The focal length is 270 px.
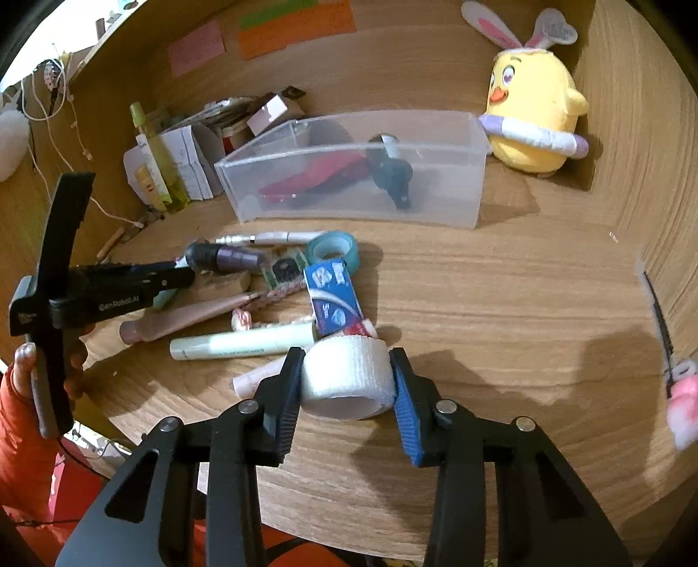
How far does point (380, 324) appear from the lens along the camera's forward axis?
0.161 meters

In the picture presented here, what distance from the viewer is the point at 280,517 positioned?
90 mm

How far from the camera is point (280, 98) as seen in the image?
1.084 ft

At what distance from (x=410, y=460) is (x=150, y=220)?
52.3cm

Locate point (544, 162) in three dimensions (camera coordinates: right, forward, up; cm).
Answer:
(23.2, 22.2, 14.8)

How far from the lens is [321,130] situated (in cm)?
32.7

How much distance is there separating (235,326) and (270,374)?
0.050 meters

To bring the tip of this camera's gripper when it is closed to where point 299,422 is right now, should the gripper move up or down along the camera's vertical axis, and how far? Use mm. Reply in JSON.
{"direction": "down", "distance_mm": 32}

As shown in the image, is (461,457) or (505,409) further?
(505,409)

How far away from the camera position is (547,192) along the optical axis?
233 millimetres

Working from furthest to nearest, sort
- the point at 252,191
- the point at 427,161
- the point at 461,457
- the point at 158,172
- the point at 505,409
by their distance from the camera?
the point at 158,172, the point at 252,191, the point at 427,161, the point at 505,409, the point at 461,457

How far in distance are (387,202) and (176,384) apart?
0.218 meters

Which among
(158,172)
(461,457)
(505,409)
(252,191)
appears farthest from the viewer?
(158,172)

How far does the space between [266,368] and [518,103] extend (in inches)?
13.68

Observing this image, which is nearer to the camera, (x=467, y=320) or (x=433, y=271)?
(x=467, y=320)

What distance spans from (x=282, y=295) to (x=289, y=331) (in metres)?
0.045

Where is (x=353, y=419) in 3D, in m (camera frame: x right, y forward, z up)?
(0.005, 0.122, -0.064)

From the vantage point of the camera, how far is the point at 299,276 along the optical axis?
0.191 metres

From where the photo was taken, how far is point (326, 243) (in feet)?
0.681

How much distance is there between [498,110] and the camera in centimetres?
22.8

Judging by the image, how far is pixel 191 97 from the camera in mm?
387

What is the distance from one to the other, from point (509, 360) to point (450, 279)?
0.230 feet

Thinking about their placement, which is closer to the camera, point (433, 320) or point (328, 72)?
point (433, 320)

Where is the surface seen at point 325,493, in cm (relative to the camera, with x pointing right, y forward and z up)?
(-0.9, 9.7, -9.3)

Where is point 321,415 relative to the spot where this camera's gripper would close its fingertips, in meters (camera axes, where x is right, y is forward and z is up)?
(-0.011, -0.018, -0.019)

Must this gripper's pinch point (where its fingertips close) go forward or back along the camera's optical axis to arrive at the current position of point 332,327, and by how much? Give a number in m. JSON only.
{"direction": "forward", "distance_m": 0.027}

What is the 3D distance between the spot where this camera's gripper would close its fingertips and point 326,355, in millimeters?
33
